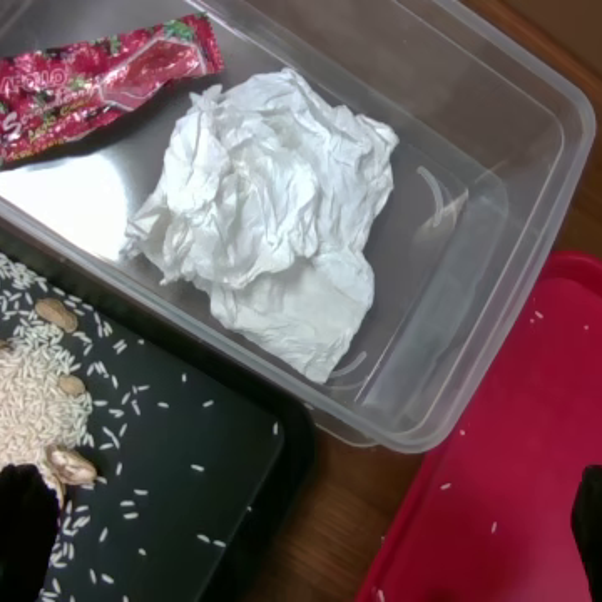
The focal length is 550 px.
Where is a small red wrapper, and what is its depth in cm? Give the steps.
Location: (44, 94)
Endpoints: (81, 42), (108, 123)
Size in pixels = √((108 − 81)² + (123 − 42)²) = 85 px
Real size ≈ 4.9 cm
Depth = focal length × real size / size in pixels = 550 × 4.9 / 85 = 31.7 cm
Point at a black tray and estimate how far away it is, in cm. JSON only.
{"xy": [231, 500], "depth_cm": 28.6}
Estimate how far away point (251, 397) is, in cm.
29.4
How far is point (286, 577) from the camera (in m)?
0.288
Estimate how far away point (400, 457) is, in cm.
31.1
